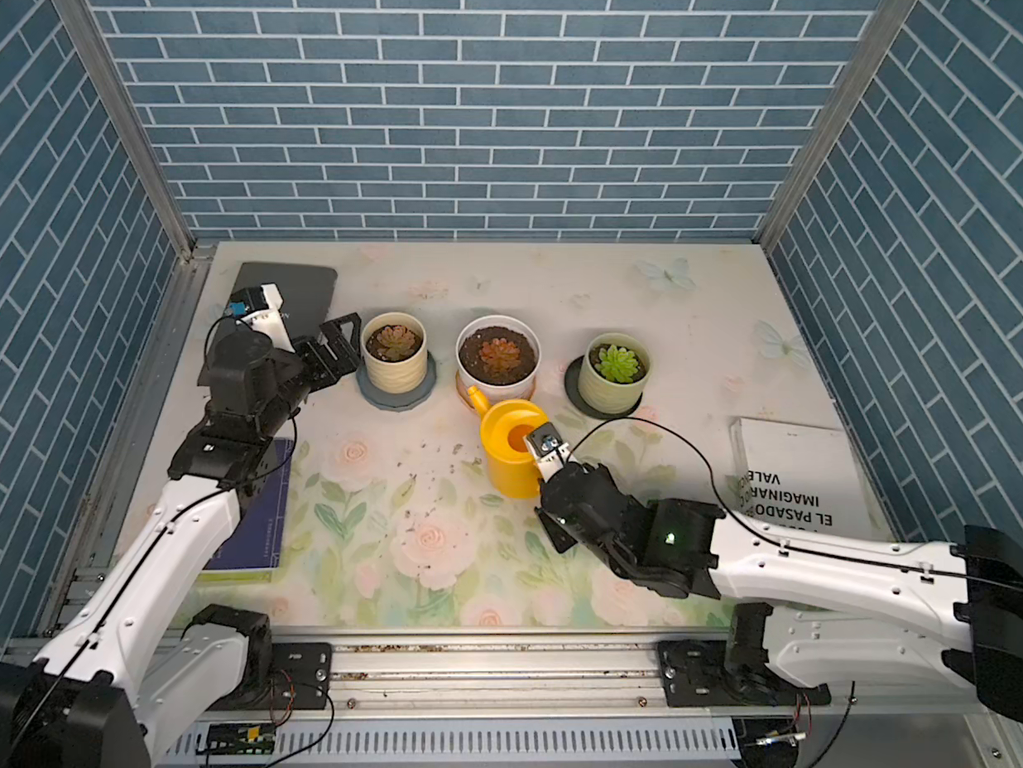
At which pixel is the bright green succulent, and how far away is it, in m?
(618, 364), 0.947 m
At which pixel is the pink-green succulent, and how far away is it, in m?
(390, 342), 0.971 m
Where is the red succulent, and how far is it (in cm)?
(501, 355), 93.5 cm
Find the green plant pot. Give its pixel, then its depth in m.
(614, 369), 0.940 m
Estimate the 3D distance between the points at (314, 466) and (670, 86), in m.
0.838
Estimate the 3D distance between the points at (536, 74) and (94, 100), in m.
0.711
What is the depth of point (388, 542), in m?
0.859
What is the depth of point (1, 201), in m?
0.762
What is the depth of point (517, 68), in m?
0.982
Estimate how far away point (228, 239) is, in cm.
126.5
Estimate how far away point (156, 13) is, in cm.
91.2
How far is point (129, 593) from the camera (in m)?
0.455
